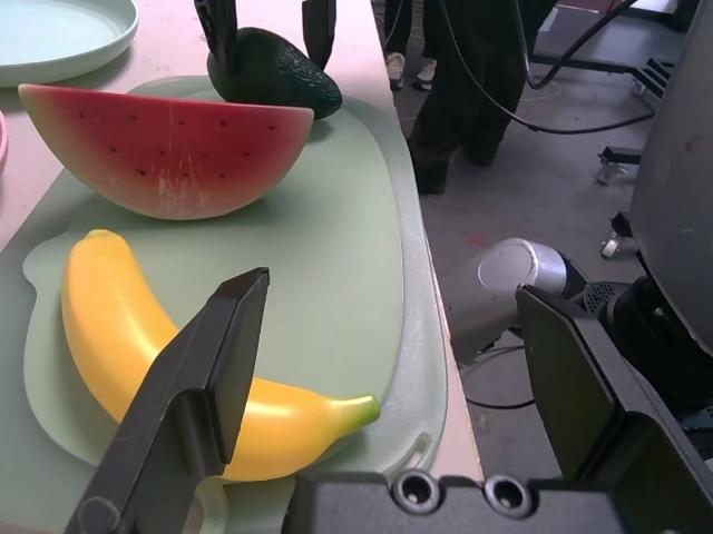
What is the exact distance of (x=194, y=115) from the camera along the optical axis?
8.03 inches

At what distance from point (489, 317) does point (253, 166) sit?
0.937 ft

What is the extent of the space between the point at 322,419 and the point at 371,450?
36 mm

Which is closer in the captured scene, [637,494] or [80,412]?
[637,494]

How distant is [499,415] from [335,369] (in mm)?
904

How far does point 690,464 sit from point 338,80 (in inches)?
16.04

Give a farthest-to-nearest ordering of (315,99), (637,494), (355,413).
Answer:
(315,99) > (355,413) > (637,494)

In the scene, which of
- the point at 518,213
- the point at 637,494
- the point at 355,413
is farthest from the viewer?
the point at 518,213

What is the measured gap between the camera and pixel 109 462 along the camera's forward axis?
6.5 centimetres

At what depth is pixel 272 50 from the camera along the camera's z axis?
30.0 centimetres

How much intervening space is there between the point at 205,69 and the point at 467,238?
42.99 inches

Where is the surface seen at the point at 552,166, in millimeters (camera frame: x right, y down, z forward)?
(750, -399, 1684)

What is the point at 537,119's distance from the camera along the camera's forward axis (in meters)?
1.942

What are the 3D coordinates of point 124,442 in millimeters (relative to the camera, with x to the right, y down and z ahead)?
(-36, 27, 68)

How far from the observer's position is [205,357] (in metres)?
0.084

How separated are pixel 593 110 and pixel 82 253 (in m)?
2.357

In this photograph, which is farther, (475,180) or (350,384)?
(475,180)

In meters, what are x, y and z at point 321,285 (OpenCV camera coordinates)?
(-0.019, 0.008, 0.235)

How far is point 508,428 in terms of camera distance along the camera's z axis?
97.3cm

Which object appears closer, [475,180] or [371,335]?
[371,335]

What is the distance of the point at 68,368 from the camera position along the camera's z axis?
0.184m

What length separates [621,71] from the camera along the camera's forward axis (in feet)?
7.452

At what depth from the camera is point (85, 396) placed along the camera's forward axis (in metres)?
0.177
